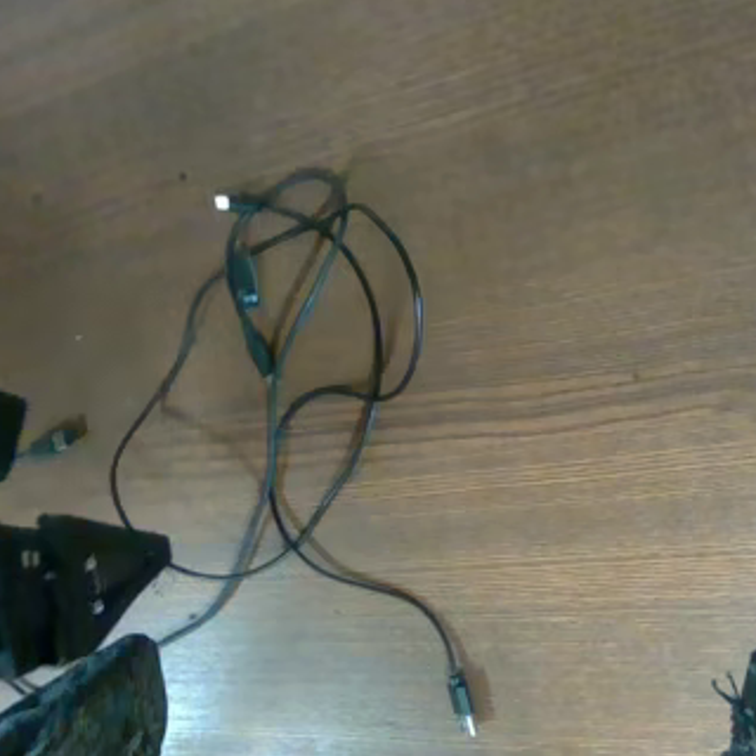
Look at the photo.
How much approach distance remains between the fingertips and the small plug at pixel <457, 676> in inches? No need to be exact. Roughly 10 inches ahead of the tips.
